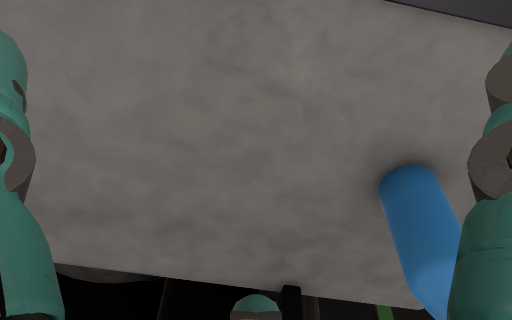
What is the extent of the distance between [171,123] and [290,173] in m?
0.15

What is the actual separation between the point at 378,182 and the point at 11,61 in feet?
1.46

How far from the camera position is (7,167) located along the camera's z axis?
0.07 meters

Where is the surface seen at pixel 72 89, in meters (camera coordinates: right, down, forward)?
(-0.190, -0.073, 0.406)

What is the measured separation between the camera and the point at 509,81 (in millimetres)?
86

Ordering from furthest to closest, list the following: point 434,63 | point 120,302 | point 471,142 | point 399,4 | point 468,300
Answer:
point 120,302 > point 471,142 > point 434,63 > point 399,4 > point 468,300

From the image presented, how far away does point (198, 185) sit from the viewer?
0.49 m

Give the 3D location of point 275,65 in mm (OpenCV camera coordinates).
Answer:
(19, -93, 385)

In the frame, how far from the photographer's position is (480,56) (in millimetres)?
376

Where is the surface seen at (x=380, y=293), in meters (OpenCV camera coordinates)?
(0.203, 0.217, 0.636)

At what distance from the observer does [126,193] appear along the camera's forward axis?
19.70 inches

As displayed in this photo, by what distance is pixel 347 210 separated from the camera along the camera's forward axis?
514mm

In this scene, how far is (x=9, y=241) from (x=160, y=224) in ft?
1.61

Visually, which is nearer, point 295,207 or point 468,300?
point 468,300

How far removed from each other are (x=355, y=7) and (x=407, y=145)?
17.5 cm

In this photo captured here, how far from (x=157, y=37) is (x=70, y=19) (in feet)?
0.26

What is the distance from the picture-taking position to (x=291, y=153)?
1.493ft

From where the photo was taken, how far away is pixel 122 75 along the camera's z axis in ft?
1.29

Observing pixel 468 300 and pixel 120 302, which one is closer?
pixel 468 300

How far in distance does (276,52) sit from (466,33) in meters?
0.18

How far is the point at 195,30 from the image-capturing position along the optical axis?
14.33 inches

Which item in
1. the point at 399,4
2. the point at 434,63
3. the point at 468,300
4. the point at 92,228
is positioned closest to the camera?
the point at 468,300

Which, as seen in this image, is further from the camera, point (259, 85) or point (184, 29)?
point (259, 85)
